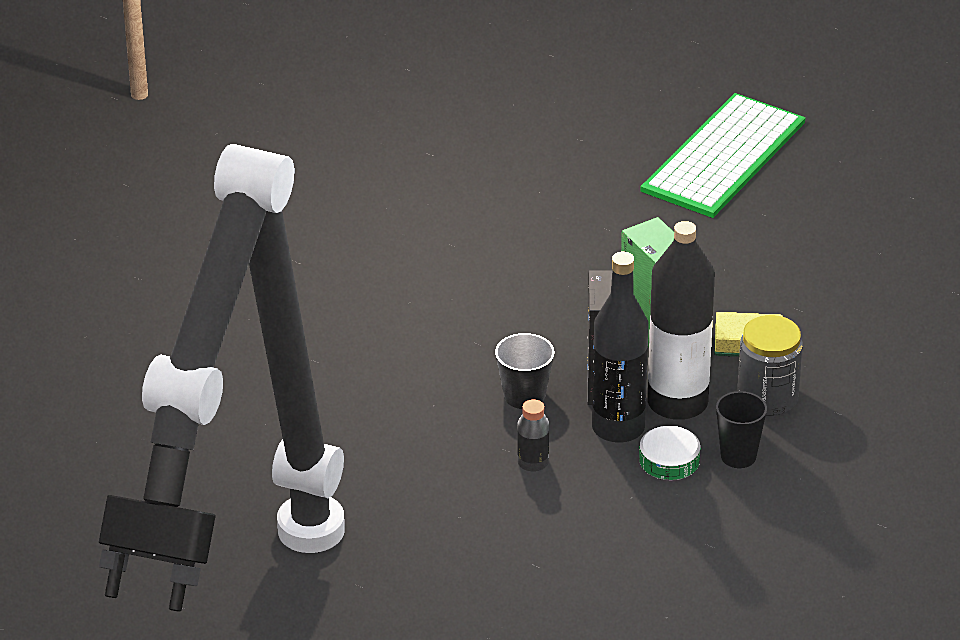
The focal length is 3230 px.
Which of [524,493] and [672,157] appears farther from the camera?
[672,157]

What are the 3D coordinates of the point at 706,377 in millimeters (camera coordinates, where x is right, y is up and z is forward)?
(323, -82, 4601)

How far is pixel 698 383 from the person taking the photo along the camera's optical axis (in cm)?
459.1

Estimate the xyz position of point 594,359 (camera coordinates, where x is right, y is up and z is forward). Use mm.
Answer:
(160, -55, 4525)

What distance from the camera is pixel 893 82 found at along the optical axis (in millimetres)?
5281

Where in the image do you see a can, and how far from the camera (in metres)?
(669,453), 4.512 metres

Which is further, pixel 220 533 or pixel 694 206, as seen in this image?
pixel 694 206

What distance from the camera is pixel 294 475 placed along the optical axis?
4.337 meters

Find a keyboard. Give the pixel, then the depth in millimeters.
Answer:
[723, 155], 5096 millimeters

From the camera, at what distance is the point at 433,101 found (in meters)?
5.246

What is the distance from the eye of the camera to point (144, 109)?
17.166ft

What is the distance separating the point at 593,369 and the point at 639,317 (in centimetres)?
11.9

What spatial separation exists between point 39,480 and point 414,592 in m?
0.577

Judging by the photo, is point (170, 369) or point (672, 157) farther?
point (672, 157)

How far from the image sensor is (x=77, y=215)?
501.0 centimetres

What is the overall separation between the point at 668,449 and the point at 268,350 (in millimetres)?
663

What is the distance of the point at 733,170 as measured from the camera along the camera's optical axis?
5.064 metres

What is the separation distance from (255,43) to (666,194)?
2.624 ft

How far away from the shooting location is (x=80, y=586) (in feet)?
14.301
